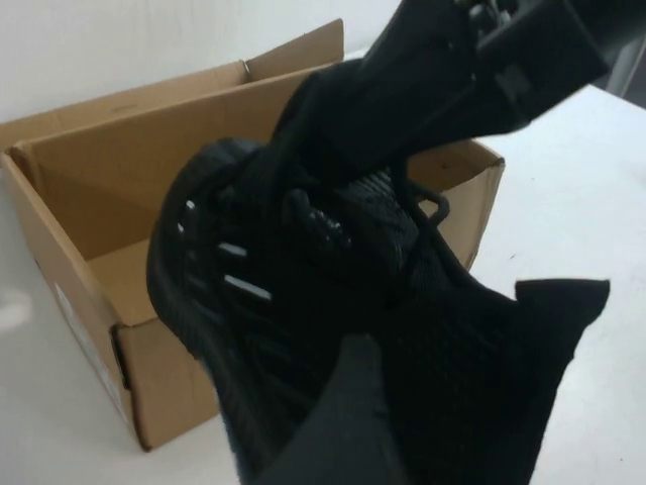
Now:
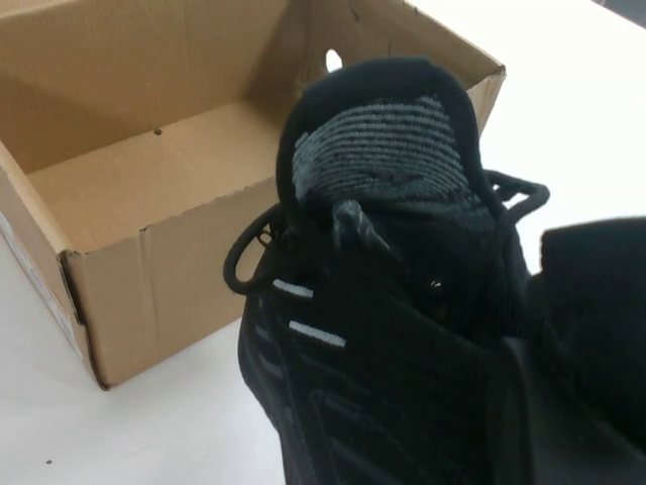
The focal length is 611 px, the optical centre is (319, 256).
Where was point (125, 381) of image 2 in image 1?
[163, 444]
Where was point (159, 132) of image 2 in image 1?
hidden
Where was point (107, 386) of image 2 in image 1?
[148, 448]
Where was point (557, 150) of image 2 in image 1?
[569, 230]
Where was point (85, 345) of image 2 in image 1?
[130, 409]
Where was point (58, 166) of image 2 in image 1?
[113, 253]
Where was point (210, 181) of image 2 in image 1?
hidden
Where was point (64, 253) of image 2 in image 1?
[115, 326]
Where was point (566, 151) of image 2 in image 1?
[578, 231]
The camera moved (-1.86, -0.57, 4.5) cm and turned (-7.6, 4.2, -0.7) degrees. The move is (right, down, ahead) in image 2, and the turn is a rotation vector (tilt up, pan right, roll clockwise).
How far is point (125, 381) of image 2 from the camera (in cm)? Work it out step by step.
In image 1: (163, 444)
Lens distortion: small
Without the rotation = (163, 444) rotated by (7.6, -4.2, 0.7) degrees = (118, 359)
Parallax in y = 359 - 381 = -22 px
Pixels from centre = 359 - 256 = 103 px
Depth = (focal length · move down - pixels from centre · move ahead) / parallax = (611 · (-0.57) - 103 · 4.5) / (-22) = (-348.27 - 463.5) / (-22) = -811.77 / (-22) = 36.9 cm
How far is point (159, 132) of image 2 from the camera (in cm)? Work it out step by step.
In image 1: hidden, so can't triangulate
Depth by eye ≈ 51.9 cm
